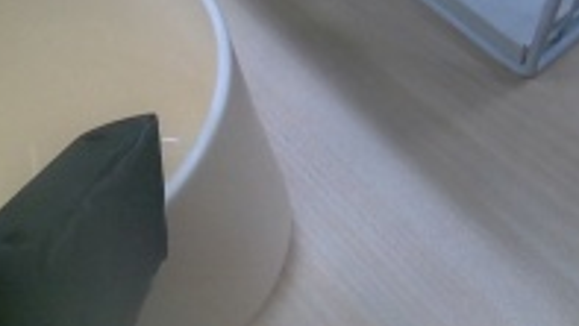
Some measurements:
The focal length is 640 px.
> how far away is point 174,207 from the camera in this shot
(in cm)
Roughly 10.1 cm.
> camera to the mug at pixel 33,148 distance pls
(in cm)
It's 18.5 cm away.
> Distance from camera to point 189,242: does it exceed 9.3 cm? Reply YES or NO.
YES
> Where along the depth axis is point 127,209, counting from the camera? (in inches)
Estimated at 3.3 in.
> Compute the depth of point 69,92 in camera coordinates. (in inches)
It's 7.2 in away.
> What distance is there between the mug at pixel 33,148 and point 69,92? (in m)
That's roughly 0.019 m.
